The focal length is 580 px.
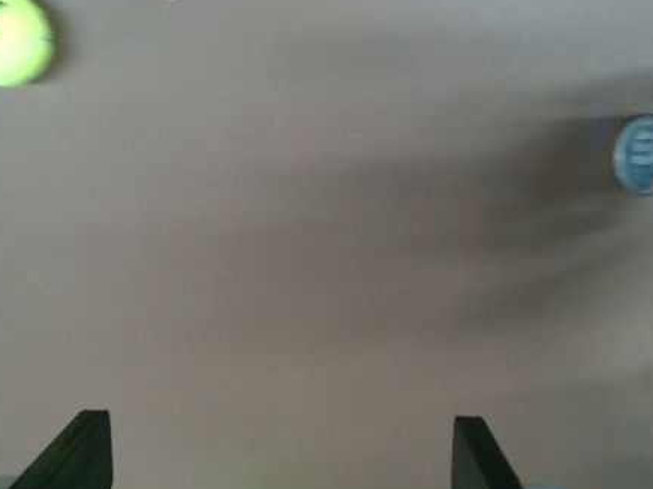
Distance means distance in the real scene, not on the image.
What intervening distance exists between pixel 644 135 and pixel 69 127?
49.9 centimetres

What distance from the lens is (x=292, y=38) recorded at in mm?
468

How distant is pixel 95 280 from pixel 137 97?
0.165 meters

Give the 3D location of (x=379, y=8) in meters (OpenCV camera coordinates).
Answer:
(0.044, -0.196, 0.475)

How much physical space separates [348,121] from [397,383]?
0.288 m

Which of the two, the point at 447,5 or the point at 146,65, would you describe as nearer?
the point at 146,65

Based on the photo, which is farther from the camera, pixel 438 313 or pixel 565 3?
pixel 438 313

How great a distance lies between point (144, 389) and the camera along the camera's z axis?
0.559 meters

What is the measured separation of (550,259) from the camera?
0.609 meters

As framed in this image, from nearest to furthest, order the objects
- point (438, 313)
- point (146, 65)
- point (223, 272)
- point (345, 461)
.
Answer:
1. point (146, 65)
2. point (223, 272)
3. point (438, 313)
4. point (345, 461)

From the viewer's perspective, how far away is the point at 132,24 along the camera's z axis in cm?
43.8

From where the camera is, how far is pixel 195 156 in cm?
48.7

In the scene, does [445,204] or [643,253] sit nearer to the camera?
[445,204]

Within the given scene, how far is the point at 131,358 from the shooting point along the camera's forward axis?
0.544m

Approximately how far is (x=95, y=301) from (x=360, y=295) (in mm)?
246

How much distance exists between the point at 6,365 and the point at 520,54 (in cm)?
54.1

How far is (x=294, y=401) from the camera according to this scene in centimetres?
60.4

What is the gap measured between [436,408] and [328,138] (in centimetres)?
33.3

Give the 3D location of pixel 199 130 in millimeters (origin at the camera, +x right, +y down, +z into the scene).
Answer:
(-105, -95, 480)

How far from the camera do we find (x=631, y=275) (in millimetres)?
643

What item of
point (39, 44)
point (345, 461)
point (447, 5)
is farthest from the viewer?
point (345, 461)

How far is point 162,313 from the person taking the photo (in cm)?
53.4

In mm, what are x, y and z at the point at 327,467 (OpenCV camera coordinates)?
(1, 247, 647)
